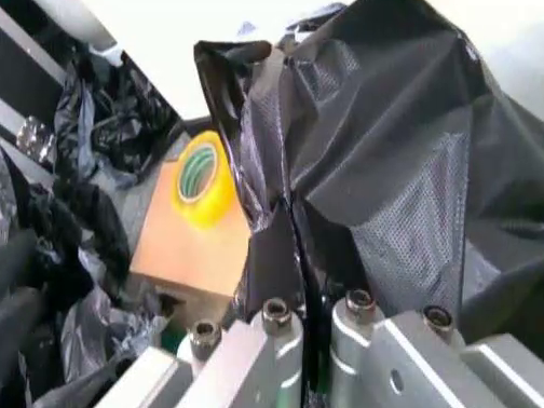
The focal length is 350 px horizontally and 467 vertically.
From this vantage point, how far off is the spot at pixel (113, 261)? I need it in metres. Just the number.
0.643
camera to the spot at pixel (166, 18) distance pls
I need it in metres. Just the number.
0.525
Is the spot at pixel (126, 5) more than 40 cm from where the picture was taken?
Yes.
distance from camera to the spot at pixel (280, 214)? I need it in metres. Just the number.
0.131
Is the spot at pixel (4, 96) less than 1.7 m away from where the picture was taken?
Yes.
